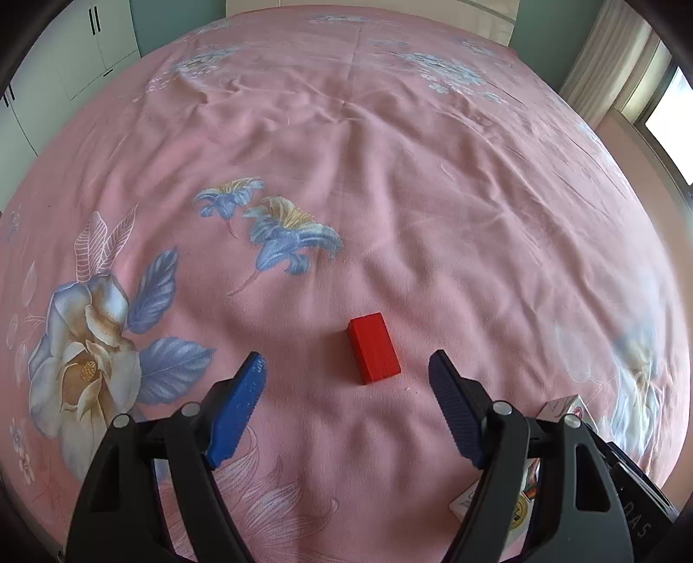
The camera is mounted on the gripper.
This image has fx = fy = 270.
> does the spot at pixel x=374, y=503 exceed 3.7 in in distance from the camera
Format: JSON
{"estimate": true}
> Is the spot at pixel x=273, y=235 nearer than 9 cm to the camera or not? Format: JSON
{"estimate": false}
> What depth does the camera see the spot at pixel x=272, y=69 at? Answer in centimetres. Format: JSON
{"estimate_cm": 34.5}
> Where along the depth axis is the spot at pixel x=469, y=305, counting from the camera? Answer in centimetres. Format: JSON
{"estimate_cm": 18.9}
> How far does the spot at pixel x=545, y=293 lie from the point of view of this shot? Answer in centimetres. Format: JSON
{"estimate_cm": 20.2}
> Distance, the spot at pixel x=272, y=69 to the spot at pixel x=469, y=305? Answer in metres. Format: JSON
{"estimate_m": 0.496}
